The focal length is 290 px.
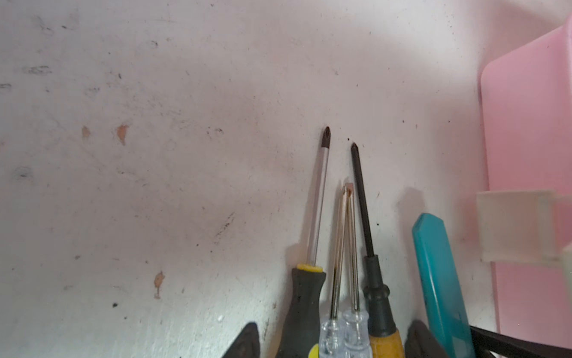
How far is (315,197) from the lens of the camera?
0.548 ft

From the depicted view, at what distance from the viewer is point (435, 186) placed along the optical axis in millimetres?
201

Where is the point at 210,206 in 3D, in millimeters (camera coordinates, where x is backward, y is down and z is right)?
(-149, 12, -35)

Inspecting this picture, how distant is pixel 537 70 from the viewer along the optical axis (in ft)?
0.574

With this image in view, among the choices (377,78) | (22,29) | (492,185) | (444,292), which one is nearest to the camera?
(22,29)

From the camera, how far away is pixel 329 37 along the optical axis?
17.6 centimetres

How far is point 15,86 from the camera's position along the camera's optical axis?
0.129 metres

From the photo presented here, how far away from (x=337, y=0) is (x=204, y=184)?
0.134 meters

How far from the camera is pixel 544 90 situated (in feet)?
0.559

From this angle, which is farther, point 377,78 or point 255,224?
point 377,78

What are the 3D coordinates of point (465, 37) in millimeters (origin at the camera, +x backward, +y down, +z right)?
(-221, -112, 152)

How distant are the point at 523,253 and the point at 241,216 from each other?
0.190m

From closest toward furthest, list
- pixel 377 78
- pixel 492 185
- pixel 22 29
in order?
1. pixel 22 29
2. pixel 377 78
3. pixel 492 185

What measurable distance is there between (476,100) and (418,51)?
0.071 meters

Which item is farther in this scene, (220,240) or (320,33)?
(320,33)

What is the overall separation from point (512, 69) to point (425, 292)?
17.0cm

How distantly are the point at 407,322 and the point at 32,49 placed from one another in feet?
0.770

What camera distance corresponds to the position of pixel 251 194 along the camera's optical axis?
156 mm

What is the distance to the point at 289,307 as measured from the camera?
5.89 inches

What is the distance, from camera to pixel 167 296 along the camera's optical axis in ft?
0.462

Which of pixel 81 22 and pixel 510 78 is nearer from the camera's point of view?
pixel 81 22

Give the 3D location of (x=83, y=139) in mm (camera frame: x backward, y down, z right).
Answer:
(-134, -15, -82)

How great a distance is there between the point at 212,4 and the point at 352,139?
0.102 m
